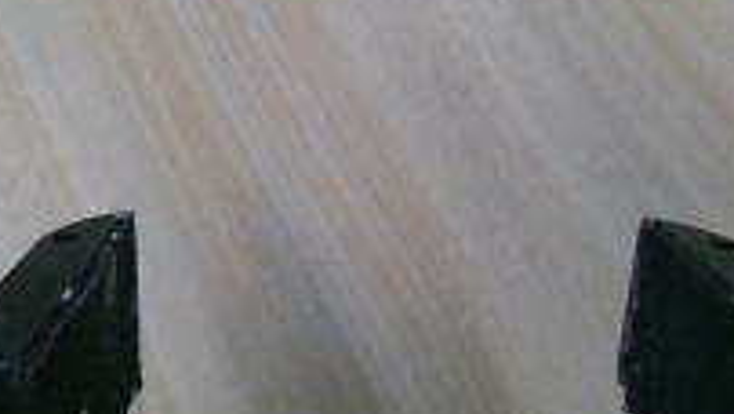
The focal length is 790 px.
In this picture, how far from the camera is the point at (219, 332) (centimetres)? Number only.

14.4

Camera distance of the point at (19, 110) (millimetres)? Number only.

151

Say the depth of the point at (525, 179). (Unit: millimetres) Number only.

153

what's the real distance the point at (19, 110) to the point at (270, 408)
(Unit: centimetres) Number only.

7.6

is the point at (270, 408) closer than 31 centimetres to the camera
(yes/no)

yes

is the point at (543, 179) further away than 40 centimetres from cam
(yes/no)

no

